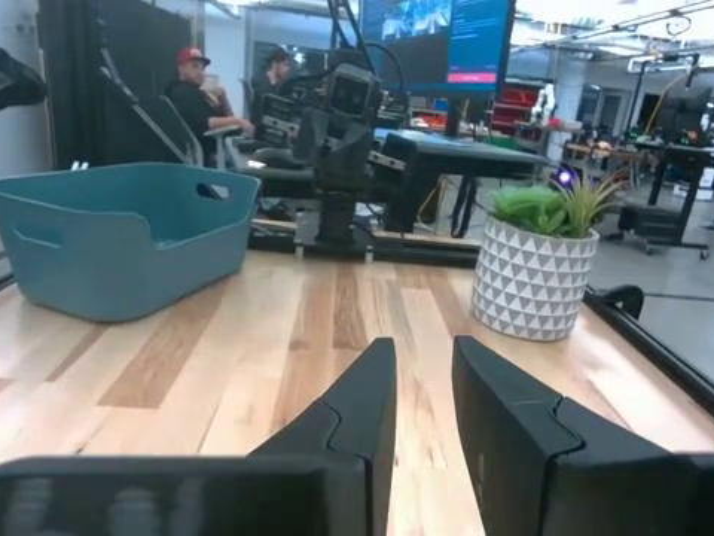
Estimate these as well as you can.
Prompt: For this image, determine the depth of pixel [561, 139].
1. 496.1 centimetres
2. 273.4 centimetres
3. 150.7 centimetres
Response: 1.

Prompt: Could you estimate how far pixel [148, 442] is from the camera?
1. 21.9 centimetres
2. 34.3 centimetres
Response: 2.

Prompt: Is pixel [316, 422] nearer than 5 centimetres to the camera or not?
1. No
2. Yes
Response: 1.

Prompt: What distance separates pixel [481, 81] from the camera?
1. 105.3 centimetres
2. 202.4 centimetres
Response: 1.

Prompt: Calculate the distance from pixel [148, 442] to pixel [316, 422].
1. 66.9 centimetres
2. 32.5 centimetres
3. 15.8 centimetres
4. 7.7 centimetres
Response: 2.

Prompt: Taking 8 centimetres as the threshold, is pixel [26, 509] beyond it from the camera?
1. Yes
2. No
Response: 2.

